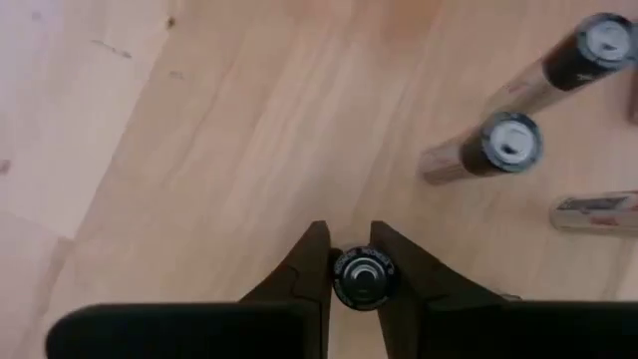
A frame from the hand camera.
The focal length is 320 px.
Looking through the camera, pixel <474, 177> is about 84 mm away.
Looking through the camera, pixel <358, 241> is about 117 mm away.
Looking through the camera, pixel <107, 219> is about 121 mm away.
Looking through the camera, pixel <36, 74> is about 124 mm away.
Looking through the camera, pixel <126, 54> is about 123 mm away.
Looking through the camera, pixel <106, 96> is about 122 mm away.
